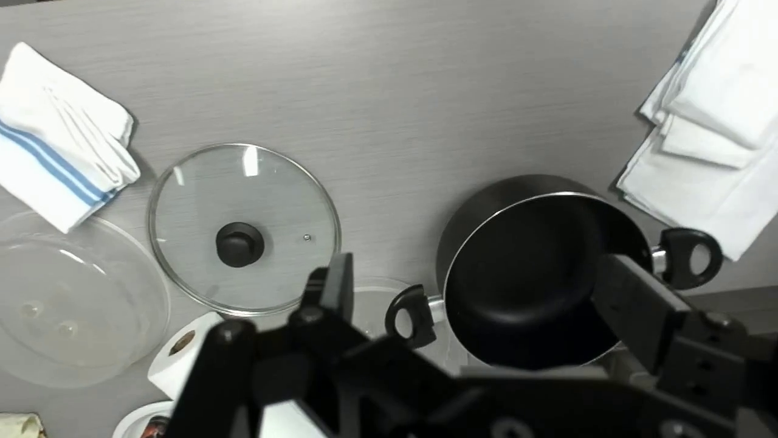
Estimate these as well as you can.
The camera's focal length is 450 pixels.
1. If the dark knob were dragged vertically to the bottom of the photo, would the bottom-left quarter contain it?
Yes.
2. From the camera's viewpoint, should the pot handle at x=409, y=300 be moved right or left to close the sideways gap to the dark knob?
Left.
